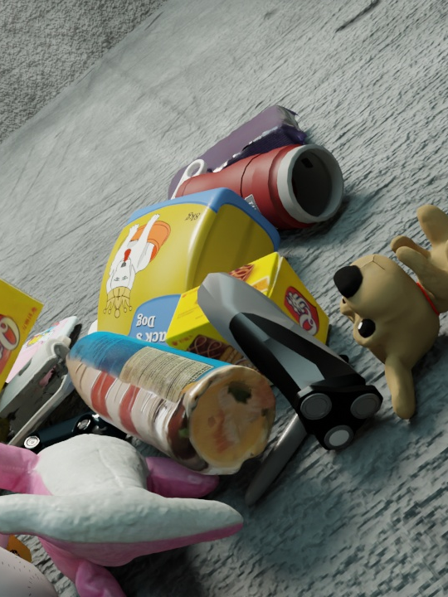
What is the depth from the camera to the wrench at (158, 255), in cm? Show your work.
Opposite edges: (209, 198), (101, 329)
Physical size across the line of sight ~ 20.0 cm
Size in pixels = sqrt((209 - 101)**2 + (329 - 198)**2) = 170 px
Focal length ~ 760 px
Depth = focal length * physical size / size in pixels = 760 * 20.0 / 170 = 89.4 cm
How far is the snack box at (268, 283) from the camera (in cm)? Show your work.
Opposite edges: (166, 341), (317, 302)
Physical size across the line of sight ~ 13.0 cm
Size in pixels = sqrt((317 - 166)**2 + (341 - 302)**2) = 156 px
Depth = focal length * physical size / size in pixels = 760 * 13.0 / 156 = 63.3 cm
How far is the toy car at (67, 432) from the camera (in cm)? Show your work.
Opposite edges: (21, 446), (122, 431)
Physical size across the line of sight ~ 9.7 cm
Size in pixels = sqrt((122 - 21)**2 + (446 - 431)**2) = 102 px
Depth = focal length * physical size / size in pixels = 760 * 9.7 / 102 = 72.3 cm
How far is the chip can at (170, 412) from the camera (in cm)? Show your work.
Opposite edges: (66, 365), (275, 420)
Physical size across the line of sight ~ 17.0 cm
Size in pixels = sqrt((275 - 66)**2 + (420 - 365)**2) = 216 px
Depth = focal length * physical size / size in pixels = 760 * 17.0 / 216 = 59.8 cm
